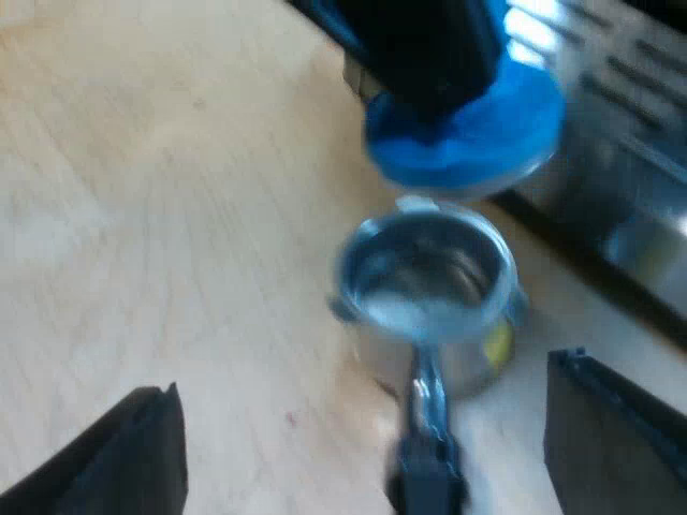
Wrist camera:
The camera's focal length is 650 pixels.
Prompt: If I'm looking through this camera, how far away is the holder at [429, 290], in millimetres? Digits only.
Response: 238

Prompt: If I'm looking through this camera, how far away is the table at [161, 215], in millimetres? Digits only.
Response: 301

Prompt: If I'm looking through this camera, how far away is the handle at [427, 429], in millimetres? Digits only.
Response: 200

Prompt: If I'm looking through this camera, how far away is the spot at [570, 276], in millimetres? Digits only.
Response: 259

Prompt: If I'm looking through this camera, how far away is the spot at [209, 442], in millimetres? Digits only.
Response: 230

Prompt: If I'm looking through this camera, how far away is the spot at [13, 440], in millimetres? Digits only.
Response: 238

